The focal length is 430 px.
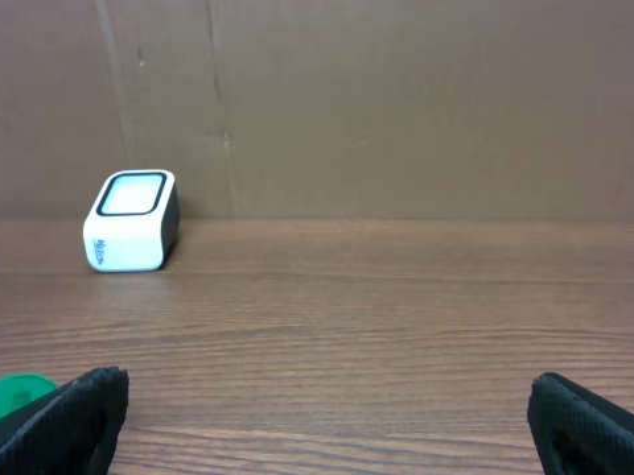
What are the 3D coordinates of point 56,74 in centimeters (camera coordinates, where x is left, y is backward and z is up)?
(35.2, -58.1, 22.1)

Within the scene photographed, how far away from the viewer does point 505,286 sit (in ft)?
1.508

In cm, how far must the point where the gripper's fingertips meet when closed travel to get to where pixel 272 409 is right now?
24.7

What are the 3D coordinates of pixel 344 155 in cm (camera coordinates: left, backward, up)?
(-3.8, -59.4, 11.4)

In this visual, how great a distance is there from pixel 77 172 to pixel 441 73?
53.8 centimetres

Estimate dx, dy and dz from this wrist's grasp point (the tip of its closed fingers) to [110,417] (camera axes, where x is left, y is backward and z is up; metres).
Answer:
(0.046, 0.004, -0.004)

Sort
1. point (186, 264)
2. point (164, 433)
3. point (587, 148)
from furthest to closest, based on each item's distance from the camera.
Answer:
point (587, 148)
point (186, 264)
point (164, 433)

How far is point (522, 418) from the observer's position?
0.304 m

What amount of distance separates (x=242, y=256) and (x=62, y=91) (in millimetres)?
345

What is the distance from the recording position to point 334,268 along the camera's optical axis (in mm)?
506

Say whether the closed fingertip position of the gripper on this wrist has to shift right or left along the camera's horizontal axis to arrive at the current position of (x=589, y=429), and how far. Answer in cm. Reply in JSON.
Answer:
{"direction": "right", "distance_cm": 4.5}

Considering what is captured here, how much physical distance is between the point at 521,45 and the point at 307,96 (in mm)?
271

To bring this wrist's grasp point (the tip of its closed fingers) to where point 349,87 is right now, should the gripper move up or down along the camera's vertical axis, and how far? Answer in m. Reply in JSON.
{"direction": "up", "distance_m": 0.229}

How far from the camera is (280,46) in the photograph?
54.0 centimetres

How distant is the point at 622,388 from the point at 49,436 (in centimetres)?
39.1

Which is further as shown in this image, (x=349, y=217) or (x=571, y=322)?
(x=349, y=217)

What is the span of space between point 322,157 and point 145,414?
39.4 cm

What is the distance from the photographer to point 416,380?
34.2 cm

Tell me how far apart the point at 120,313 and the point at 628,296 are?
0.524 m

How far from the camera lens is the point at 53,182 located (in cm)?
65.6

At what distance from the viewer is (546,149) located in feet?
1.856

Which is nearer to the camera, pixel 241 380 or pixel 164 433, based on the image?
pixel 164 433

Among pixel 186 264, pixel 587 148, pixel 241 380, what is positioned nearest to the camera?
pixel 241 380

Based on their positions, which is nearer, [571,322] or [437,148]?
[571,322]

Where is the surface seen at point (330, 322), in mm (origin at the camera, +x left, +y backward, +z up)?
(-14, -413, -82)

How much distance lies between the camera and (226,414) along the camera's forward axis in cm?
31.7

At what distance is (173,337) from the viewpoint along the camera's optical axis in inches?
15.74
